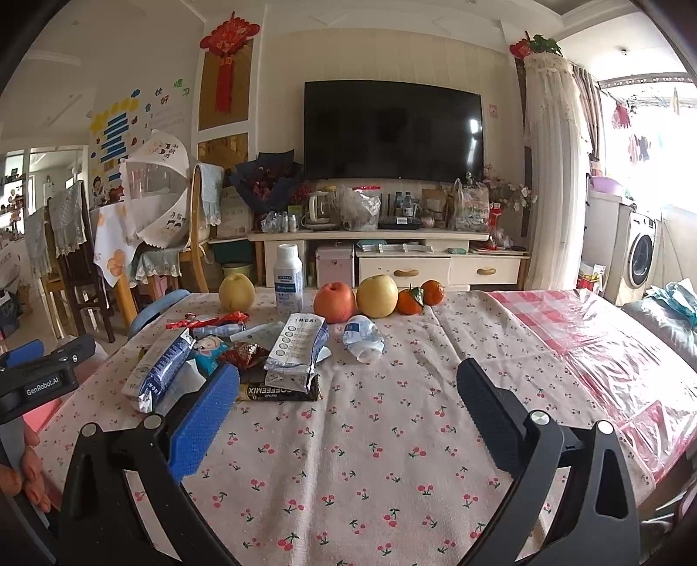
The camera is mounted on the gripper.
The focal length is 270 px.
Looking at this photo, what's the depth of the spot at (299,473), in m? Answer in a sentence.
Relative to the camera, the spot at (299,473) sits at a depth of 0.20 m.
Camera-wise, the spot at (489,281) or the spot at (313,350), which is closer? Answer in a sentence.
Measured from the camera, the closer of the spot at (489,281) and the spot at (313,350) is the spot at (313,350).
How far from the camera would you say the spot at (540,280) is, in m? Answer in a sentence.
Along the camera's viewing axis, the spot at (540,280) is 1.47 m out.
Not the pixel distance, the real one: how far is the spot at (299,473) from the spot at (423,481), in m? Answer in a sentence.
Between the spot at (299,473) and the spot at (423,481), the distance is 0.11 m.
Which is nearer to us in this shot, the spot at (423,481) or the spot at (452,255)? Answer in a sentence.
Depth-wise, of the spot at (423,481) and the spot at (452,255), the nearer is the spot at (423,481).
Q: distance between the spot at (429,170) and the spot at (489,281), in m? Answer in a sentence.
The spot at (489,281) lies at a distance from the spot at (429,170) of about 0.83 m.
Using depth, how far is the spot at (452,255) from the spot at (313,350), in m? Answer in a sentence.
The Euclidean distance from the spot at (452,255) to the spot at (313,350) measures 1.40 m.
